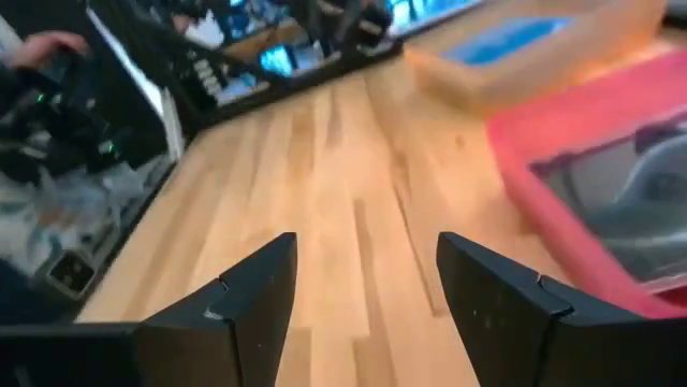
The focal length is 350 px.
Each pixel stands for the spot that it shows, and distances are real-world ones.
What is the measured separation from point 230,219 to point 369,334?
0.243m

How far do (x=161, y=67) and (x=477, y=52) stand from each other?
0.568 metres

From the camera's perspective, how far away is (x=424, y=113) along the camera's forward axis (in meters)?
0.450

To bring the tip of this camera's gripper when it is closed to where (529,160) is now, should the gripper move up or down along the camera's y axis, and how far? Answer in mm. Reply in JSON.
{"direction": "up", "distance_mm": 44}

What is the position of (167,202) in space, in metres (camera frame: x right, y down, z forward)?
(-0.261, 0.013, 0.520)

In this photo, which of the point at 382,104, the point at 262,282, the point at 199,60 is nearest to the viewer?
the point at 262,282

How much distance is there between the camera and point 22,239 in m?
2.383

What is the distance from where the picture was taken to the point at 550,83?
0.375 m

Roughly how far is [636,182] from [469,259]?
213 mm

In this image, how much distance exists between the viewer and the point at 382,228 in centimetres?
32.2

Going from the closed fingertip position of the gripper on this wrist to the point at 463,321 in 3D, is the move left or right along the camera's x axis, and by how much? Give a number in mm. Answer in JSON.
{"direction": "right", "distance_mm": 24}

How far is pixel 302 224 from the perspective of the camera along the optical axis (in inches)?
14.48

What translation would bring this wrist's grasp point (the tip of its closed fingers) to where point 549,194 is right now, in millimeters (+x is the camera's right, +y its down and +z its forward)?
(124, -18, 116)

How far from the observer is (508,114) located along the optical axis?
0.864ft

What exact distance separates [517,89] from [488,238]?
0.185 m

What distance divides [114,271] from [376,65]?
0.523 metres

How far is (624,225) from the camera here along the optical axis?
8.34 inches

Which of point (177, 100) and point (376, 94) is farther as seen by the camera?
point (177, 100)

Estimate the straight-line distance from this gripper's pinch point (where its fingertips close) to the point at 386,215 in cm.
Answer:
22.6

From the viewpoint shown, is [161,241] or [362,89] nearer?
[161,241]

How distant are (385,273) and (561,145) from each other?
17.0 cm

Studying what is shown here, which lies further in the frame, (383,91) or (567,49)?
(383,91)

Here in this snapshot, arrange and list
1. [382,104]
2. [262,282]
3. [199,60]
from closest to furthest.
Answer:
[262,282] < [382,104] < [199,60]

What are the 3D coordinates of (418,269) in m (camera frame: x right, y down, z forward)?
(0.060, 0.060, 0.276)

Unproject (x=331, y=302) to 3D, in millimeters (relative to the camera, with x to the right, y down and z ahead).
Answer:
(-9, 87, 280)

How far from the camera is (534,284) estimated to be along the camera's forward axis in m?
0.073

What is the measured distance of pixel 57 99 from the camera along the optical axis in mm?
713
